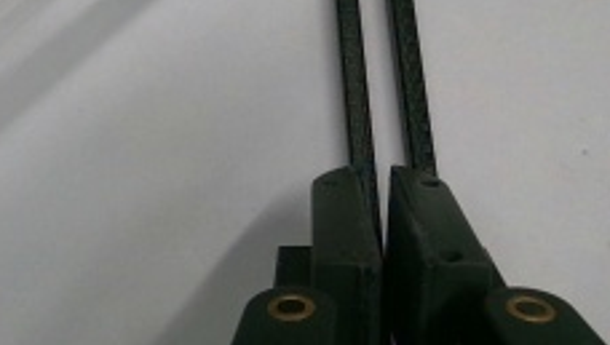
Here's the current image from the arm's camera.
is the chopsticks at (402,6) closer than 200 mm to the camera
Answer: Yes
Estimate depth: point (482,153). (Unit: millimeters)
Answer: Measured from the camera, point (482,153) is 125 mm away.
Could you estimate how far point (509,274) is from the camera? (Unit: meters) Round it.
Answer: The distance between the lens and point (509,274) is 0.11 m.
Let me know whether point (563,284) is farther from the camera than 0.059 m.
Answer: Yes
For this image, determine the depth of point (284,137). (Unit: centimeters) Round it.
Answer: Along the camera's viewing axis, point (284,137) is 12 cm out.
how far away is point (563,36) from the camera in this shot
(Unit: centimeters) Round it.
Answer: Measured from the camera, point (563,36) is 14 cm away.
